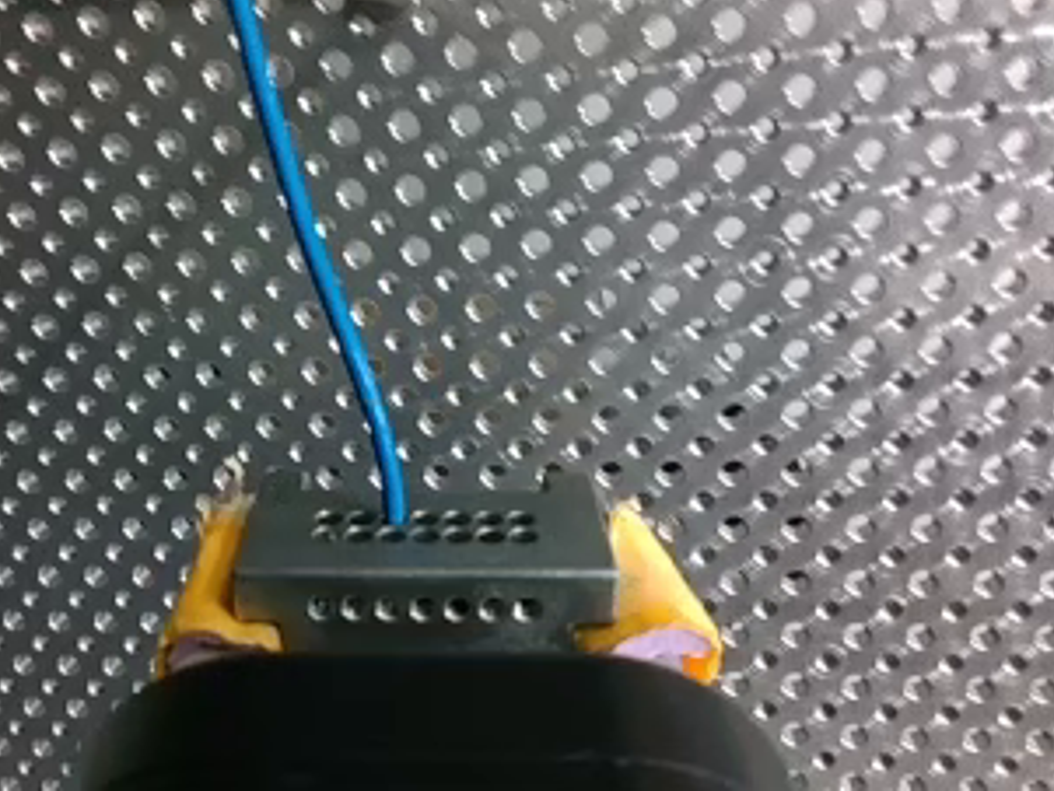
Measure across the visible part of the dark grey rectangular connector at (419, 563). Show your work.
Physical size ≈ 4.0 cm
Edge pixels: (239, 563), (611, 563)
Apparent size = 611 − 239 = 372 px
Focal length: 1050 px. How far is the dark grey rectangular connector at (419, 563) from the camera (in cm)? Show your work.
Distance from the camera = focal length × physical size ÷ apparent size = 1050 × 4.0 ÷ 372 = 11.3 cm
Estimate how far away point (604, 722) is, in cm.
7.8
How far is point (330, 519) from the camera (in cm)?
12.3
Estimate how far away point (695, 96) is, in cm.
31.8
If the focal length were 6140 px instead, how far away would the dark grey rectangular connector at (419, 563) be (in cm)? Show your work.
Distance from the camera = focal length × physical size ÷ apparent size = 6140 × 4.0 ÷ 372 = 66.0 cm
